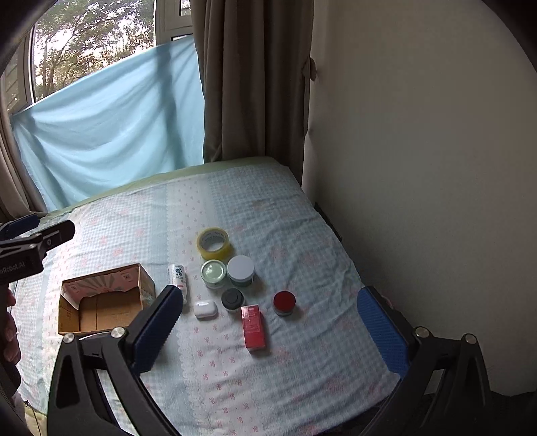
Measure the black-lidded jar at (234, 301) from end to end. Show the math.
Actual size ≈ 5.5 cm
Endpoints: (224, 291), (240, 308)
Apparent size = √((240 - 224)² + (308 - 291)²) = 23 px
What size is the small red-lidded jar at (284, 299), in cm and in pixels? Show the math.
Actual size ≈ 6.2 cm
Endpoints: (284, 290), (284, 316)
Apparent size = 316 - 290 = 26 px
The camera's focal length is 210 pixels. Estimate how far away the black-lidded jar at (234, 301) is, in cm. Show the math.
Depth = focal length × actual size / apparent size = 210 × 5.5 / 23 = 50.2 cm
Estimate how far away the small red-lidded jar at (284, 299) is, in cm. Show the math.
Depth = focal length × actual size / apparent size = 210 × 6.2 / 26 = 50.1 cm
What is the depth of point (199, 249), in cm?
56.1
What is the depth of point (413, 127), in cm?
38.5
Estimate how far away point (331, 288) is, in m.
0.524
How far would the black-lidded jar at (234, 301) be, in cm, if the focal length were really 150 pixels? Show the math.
Depth = focal length × actual size / apparent size = 150 × 5.5 / 23 = 35.9 cm
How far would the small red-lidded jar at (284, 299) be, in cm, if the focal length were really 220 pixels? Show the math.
Depth = focal length × actual size / apparent size = 220 × 6.2 / 26 = 52.5 cm
